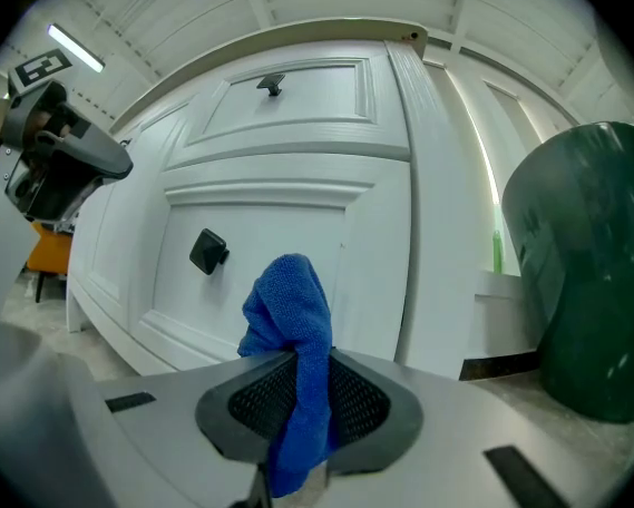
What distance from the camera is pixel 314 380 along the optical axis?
0.293ft

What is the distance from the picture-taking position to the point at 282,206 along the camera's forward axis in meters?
0.135

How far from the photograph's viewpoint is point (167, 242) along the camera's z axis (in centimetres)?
14.9

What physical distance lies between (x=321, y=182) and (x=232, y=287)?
4.45 inches

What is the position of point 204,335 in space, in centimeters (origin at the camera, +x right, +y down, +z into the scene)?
(-10.1, 7.2, 12.3)

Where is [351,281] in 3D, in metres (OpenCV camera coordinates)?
(0.024, 0.019, 0.115)

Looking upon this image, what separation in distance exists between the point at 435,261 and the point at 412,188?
58 mm

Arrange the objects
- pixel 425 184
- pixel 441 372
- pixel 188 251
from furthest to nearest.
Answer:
1. pixel 188 251
2. pixel 425 184
3. pixel 441 372

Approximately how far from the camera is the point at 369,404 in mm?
56

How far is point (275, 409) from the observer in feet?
0.224

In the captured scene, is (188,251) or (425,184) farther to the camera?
(188,251)

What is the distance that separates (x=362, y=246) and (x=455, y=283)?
74mm

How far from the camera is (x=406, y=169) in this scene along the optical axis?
4.81 inches

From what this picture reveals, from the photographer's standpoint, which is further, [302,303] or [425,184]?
[425,184]

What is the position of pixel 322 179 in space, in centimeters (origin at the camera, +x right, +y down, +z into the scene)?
(0.5, -5.9, 13.0)

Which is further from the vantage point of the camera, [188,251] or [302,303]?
[188,251]

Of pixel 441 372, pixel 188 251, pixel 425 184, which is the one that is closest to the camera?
pixel 441 372

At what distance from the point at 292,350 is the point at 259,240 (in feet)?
0.288

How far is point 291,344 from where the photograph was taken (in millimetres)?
94

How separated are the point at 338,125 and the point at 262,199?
10.1 centimetres

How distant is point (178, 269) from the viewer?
141 millimetres

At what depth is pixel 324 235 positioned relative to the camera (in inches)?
4.95

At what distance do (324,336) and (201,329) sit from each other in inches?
4.60
